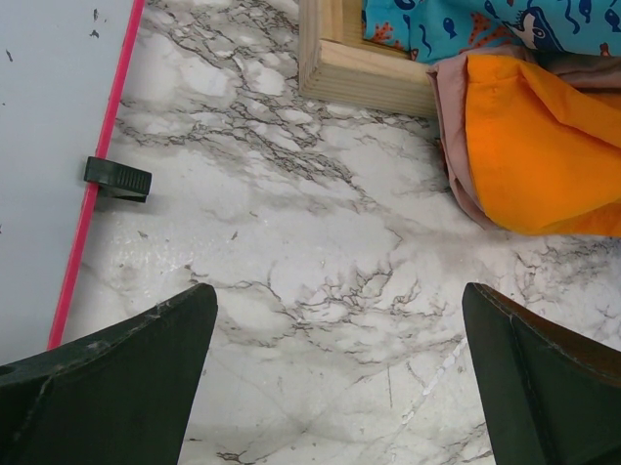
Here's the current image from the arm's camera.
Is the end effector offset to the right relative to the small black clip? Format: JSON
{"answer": true}
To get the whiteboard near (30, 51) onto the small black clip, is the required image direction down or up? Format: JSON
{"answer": "down"}
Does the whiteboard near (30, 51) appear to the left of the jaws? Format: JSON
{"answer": true}
